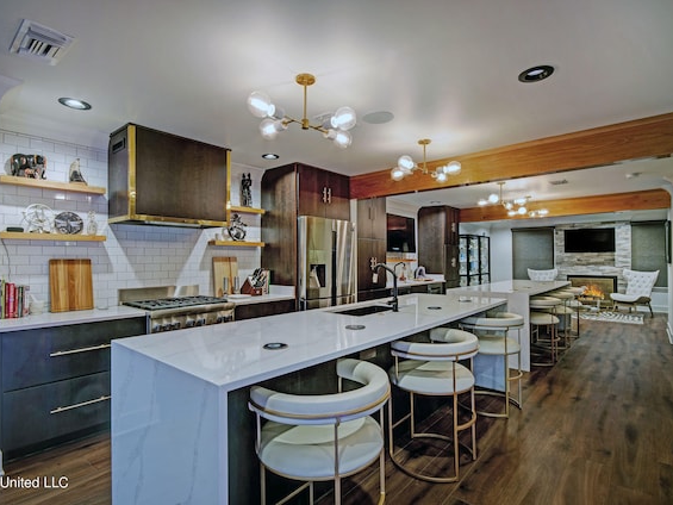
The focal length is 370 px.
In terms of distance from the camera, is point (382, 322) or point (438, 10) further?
point (382, 322)

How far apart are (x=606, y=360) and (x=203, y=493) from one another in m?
5.00

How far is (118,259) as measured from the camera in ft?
11.6

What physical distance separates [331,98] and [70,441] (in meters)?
3.10

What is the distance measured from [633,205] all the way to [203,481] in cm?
784

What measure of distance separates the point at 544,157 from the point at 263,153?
2822mm

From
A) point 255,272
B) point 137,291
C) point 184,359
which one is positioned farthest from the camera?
point 255,272

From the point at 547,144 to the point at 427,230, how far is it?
460cm

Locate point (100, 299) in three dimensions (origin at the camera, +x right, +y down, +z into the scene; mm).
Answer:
(-2125, 425, 3384)

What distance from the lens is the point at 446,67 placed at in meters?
2.16

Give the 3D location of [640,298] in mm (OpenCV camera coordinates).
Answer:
(6491, 980, 7673)

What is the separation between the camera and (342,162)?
14.2 feet

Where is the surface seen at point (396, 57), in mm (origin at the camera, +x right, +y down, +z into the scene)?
(338, -1099, 2067)

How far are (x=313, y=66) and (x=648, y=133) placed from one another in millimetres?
2764

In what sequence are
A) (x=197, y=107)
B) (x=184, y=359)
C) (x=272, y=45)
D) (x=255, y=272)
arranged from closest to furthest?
1. (x=184, y=359)
2. (x=272, y=45)
3. (x=197, y=107)
4. (x=255, y=272)

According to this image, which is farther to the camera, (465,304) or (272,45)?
(465,304)

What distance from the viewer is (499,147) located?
12.0 feet

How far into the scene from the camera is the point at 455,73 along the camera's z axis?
7.31 ft

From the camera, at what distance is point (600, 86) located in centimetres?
236

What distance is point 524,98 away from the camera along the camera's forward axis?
8.36 feet

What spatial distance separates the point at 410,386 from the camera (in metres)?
2.14

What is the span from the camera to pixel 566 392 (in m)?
3.44

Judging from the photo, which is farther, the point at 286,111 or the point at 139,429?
the point at 286,111
